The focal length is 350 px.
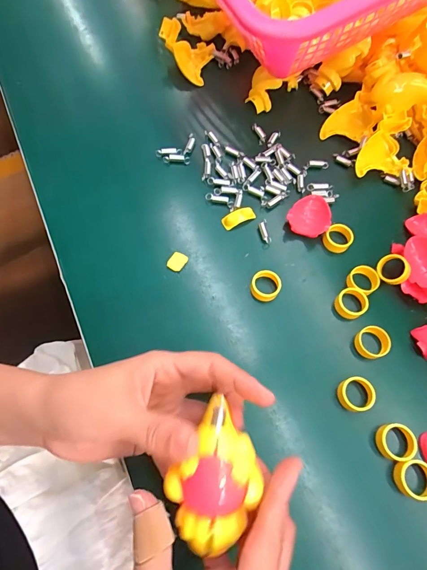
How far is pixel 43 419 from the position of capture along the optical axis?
7.99 inches

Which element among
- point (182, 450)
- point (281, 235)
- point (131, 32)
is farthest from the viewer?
point (131, 32)

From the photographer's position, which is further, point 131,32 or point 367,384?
point 131,32

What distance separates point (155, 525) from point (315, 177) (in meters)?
0.33

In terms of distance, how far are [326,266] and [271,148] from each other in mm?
146

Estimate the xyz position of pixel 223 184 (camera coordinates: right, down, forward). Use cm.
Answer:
(1.0, -10.1, 34.8)

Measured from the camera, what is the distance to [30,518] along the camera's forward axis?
0.914ft

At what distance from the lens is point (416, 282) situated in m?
0.30

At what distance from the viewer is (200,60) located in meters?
0.43

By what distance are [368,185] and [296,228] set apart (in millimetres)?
107

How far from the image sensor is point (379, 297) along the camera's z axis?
309 millimetres

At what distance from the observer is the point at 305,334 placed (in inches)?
11.66

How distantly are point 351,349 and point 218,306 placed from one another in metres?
0.12

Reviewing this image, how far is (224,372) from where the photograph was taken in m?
0.21

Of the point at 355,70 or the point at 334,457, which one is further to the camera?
the point at 355,70

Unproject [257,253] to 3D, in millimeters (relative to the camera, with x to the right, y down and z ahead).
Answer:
(41, -30, 324)

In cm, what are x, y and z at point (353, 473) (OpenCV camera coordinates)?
(10.4, 14.0, 25.6)

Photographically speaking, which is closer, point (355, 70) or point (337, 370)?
point (337, 370)

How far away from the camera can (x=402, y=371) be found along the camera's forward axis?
28.4cm

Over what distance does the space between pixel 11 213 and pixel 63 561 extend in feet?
1.28

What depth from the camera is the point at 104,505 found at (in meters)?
0.32

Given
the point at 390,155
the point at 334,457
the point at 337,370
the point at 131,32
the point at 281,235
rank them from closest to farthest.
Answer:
1. the point at 334,457
2. the point at 337,370
3. the point at 281,235
4. the point at 390,155
5. the point at 131,32

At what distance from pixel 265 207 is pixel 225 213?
4.0cm
